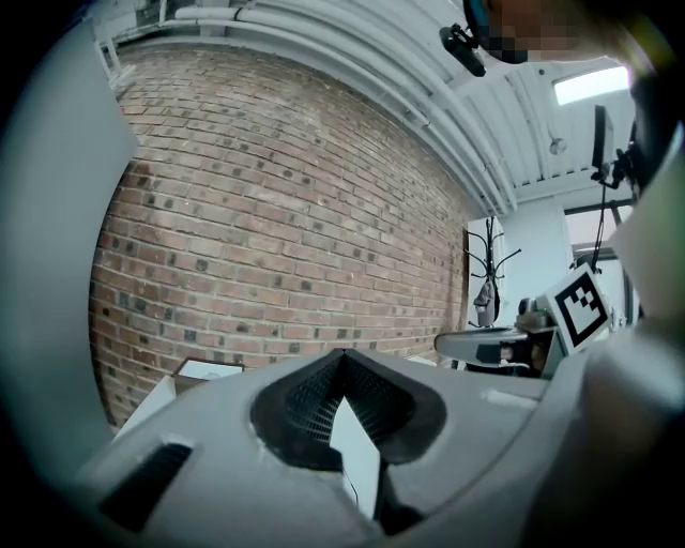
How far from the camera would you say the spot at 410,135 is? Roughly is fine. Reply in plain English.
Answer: It's 103 centimetres away.
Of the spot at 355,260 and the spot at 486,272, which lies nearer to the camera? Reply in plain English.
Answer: Looks like the spot at 355,260.
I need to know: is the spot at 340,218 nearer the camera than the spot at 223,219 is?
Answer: no
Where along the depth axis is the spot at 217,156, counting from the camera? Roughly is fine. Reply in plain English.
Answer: Depth: 43 centimetres.
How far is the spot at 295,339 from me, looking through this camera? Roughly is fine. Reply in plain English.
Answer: 55 centimetres, roughly.
